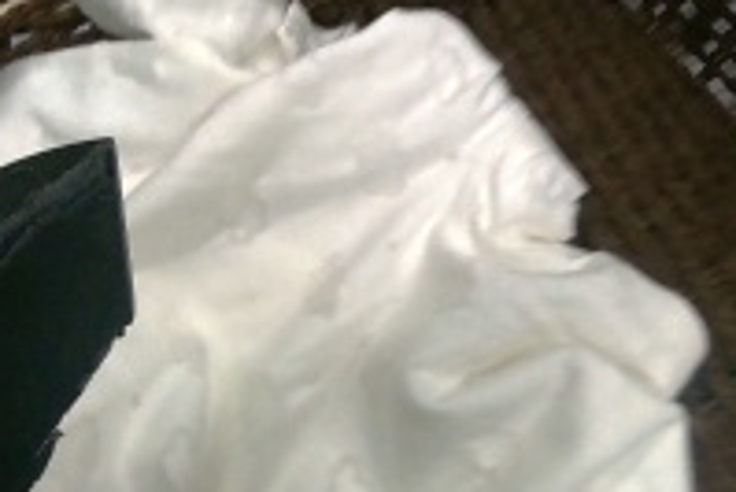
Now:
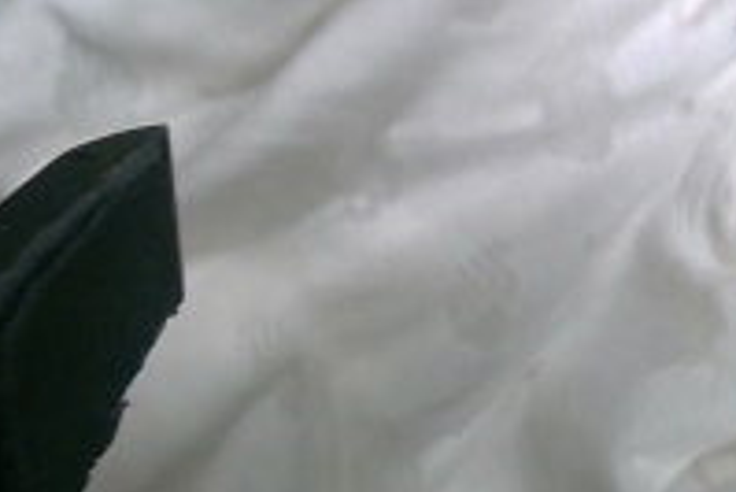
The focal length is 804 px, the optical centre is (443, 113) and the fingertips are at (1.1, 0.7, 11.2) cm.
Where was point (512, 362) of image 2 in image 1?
[349, 334]
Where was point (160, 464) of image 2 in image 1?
[105, 407]
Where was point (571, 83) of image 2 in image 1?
[373, 143]
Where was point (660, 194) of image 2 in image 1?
[438, 213]
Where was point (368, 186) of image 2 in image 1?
[245, 221]
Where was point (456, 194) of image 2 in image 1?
[304, 223]
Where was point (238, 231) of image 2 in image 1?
[159, 253]
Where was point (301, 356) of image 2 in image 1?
[203, 339]
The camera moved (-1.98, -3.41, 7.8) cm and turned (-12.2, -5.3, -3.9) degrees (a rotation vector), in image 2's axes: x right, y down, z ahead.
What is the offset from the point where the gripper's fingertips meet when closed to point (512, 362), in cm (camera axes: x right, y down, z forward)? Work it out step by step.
Same point in image 1: (349, 334)
Lens distortion: small
Without the rotation = (349, 334) rotated by (12.2, 5.3, 3.9) degrees = (417, 153)
Parallax in y = 153 - 362 = -209 px
Pixels from centre = 153 - 113 = 40 px
Depth = (focal length * move down - pixels from centre * move ahead) / parallax = (804 * (-3.41) - 40 * 7.8) / (-209) = (-2741.64 - 312) / (-209) = -3053.64 / (-209) = 14.6 cm
Right of the camera = (x - centre x) * depth / focal length = (512 - 443) * 14.6 / 804 = 1.3 cm
Down from the camera = (y - centre y) * depth / focal length = (362 - 113) * 14.6 / 804 = 4.5 cm
Offset = (right, down, depth) - fingertips = (1.3, 4.5, 14.6) - (1.1, 0.7, 11.2) = (0.2, 3.8, 3.4) cm
Between the fingers? no
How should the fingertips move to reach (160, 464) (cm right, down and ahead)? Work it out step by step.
Same point in image 1: (105, 407)
Lens distortion: small
Without the rotation = (105, 407) rotated by (12.2, 5.3, 3.9) degrees = (192, 199)
Parallax in y = 199 - 464 = -265 px
Pixels from centre = 199 - 113 = 86 px
Depth = (focal length * move down - pixels from centre * move ahead) / parallax = (804 * (-3.41) - 86 * 7.8) / (-265) = (-2741.64 - 670.8) / (-265) = -3412.44 / (-265) = 12.9 cm
Right of the camera = (x - centre x) * depth / focal length = (160 - 443) * 12.9 / 804 = -4.5 cm
Down from the camera = (y - centre y) * depth / focal length = (464 - 113) * 12.9 / 804 = 5.6 cm
Offset = (right, down, depth) - fingertips = (-4.5, 5.6, 12.9) - (1.1, 0.7, 11.2) = (-5.6, 4.9, 1.7) cm
Between the fingers? no
